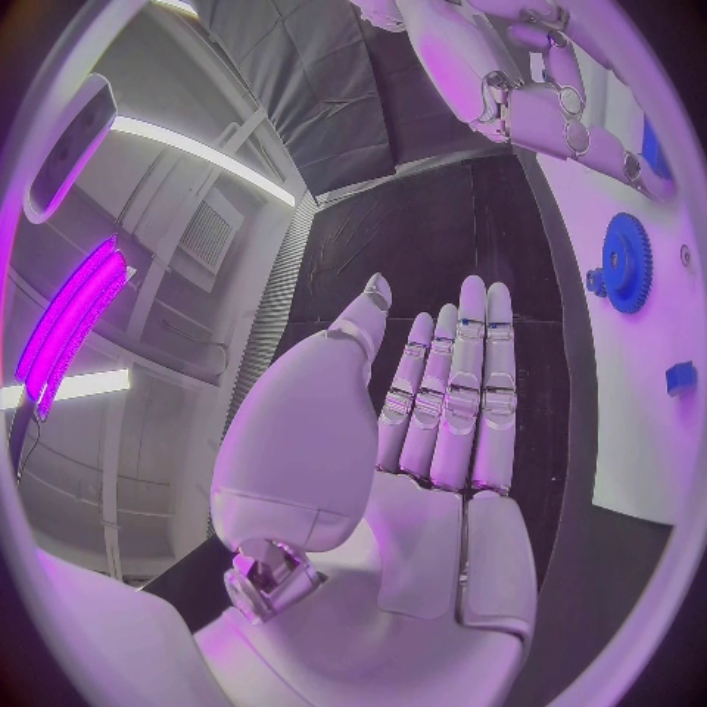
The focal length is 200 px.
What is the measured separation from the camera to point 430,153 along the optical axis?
3.126ft

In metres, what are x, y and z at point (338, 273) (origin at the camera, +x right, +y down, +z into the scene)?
(-0.108, -0.357, 1.045)

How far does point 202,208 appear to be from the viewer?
124.6cm

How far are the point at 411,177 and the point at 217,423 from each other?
2.024m

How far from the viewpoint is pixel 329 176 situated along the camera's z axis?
1123 millimetres

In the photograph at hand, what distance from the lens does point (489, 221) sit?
67.5cm

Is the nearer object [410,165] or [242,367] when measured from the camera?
[410,165]

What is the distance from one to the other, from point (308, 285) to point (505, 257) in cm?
102.6

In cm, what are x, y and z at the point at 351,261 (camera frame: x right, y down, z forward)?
(-3.6, -40.0, 101.7)

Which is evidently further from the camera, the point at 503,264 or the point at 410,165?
the point at 410,165

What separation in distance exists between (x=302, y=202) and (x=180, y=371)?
159.7 cm

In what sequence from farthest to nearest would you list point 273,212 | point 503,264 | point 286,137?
point 273,212 → point 286,137 → point 503,264

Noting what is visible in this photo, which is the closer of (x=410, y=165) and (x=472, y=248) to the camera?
(x=472, y=248)

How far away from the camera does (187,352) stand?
50.54 inches

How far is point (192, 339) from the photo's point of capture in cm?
131.0

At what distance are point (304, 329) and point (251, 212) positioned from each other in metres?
1.396

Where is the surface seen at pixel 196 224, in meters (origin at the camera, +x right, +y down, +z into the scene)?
(-1.374, -0.894, 1.238)

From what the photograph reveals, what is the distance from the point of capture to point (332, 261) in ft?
3.606

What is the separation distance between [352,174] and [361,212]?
25.2 centimetres

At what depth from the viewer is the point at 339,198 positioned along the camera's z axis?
50.70 inches

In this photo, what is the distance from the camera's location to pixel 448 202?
80.8cm

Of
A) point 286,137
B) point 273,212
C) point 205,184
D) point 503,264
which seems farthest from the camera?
point 273,212

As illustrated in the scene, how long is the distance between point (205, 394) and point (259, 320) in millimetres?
700
